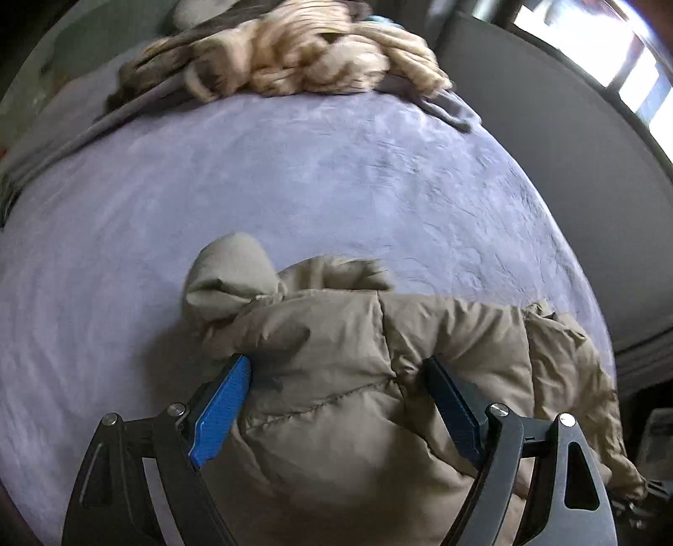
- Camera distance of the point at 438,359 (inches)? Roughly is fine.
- It's 4 inches away.
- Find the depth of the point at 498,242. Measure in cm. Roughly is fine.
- About 30 centimetres from the camera.
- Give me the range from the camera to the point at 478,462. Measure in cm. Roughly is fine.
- About 6 centimetres from the camera.
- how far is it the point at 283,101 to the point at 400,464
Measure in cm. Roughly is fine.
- About 54 centimetres.
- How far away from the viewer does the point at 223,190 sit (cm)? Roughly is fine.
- That's 26 centimetres.
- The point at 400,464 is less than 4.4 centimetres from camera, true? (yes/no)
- No
